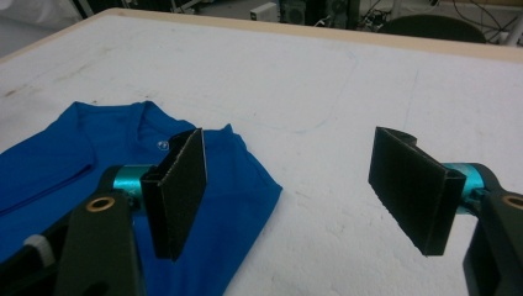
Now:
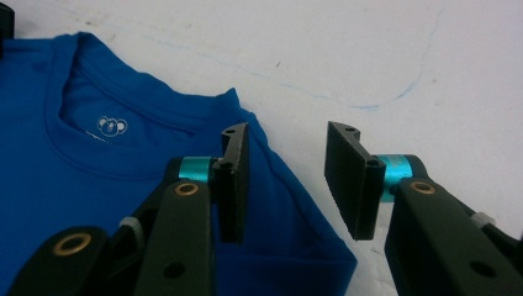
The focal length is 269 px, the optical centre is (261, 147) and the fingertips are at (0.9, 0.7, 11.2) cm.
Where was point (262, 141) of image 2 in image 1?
[244, 147]
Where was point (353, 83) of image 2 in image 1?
[294, 121]
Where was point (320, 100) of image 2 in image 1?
[276, 130]
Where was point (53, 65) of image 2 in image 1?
[131, 118]
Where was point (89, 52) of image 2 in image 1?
[149, 111]
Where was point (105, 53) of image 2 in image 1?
[158, 111]
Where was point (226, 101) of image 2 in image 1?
[225, 131]
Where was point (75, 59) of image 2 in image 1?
[142, 115]
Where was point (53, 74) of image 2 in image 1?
[131, 122]
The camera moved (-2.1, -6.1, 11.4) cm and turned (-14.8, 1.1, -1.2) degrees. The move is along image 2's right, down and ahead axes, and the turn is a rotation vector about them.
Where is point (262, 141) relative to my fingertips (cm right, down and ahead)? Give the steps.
Match in image 1: (244, 147)
Lens distortion: small
With the camera's turn undone = (244, 147) rotated by (14.8, -1.1, 1.2) degrees = (239, 75)
Parallax in y = 75 - 141 = -66 px
Pixels from centre = 75 - 147 = -72 px
Depth = (focal length * move down - pixels from centre * move ahead) / parallax = (269 * (-6.1) - (-72) * 11.4) / (-66) = (-1640.9 - (-820.8)) / (-66) = -820.1 / (-66) = 12.4 cm
Right of the camera = (x - centre x) * depth / focal length = (262 - 261) * 12.4 / 269 = 0.0 cm
Down from the camera = (y - centre y) * depth / focal length = (141 - 147) * 12.4 / 269 = -0.3 cm
From the fingertips = (right, down, depth) - fingertips = (0.0, -0.3, 12.4) - (0.9, 0.7, 11.2) = (-0.9, -1.0, 1.2) cm
Between the fingers? maybe
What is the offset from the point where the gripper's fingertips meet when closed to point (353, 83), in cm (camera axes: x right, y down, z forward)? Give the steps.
Match in image 1: (294, 121)
Lens distortion: small
With the camera's turn undone = (294, 121) rotated by (14.8, -1.1, 1.2) degrees = (292, 48)
Parallax in x = 292 - 353 = -61 px
Pixels from centre = 292 - 261 = 31 px
Depth = (focal length * move right - pixels from centre * move ahead) / parallax = (269 * (-2.1) - 31 * 11.4) / (-61) = (-564.9 - 353.4) / (-61) = -918.3 / (-61) = 15.1 cm
Right of the camera = (x - centre x) * depth / focal length = (353 - 261) * 15.1 / 269 = 5.2 cm
Down from the camera = (y - centre y) * depth / focal length = (83 - 147) * 15.1 / 269 = -3.6 cm
From the fingertips = (right, down, depth) - fingertips = (5.2, -3.6, 15.1) - (0.9, 0.7, 11.2) = (4.3, -4.3, 3.9) cm
Between the fingers? no
